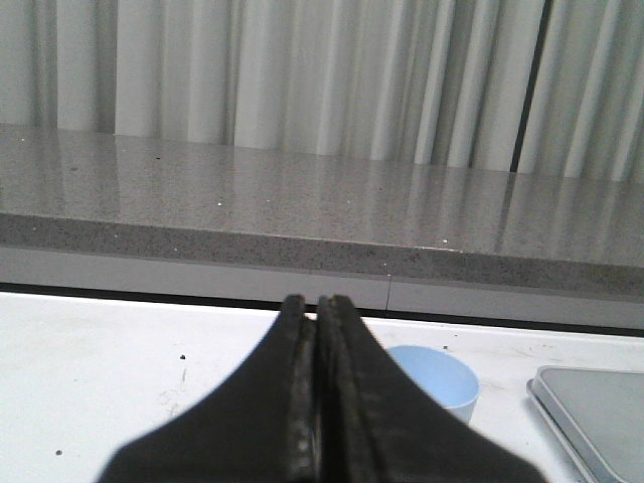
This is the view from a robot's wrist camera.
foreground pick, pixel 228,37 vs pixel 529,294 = pixel 529,294
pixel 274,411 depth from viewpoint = 6.9 cm
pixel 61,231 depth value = 56.9 cm
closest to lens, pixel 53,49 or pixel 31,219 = pixel 31,219
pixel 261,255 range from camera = 58.1 cm
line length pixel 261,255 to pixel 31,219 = 26.1 cm
